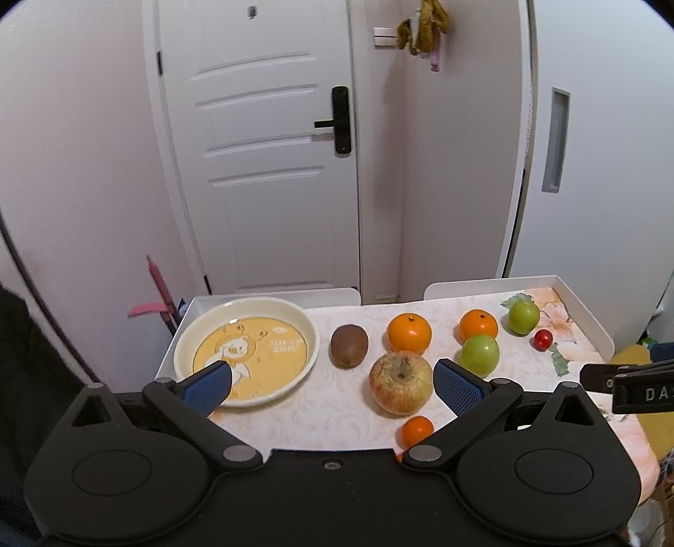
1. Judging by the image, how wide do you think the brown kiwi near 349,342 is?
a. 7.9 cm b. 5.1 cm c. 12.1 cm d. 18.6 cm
b. 5.1 cm
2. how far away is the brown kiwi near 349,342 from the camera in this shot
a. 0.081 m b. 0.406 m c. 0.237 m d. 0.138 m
b. 0.406 m
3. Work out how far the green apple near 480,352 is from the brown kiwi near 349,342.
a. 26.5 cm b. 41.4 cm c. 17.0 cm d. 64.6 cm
c. 17.0 cm
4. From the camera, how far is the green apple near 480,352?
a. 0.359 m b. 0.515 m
a. 0.359 m
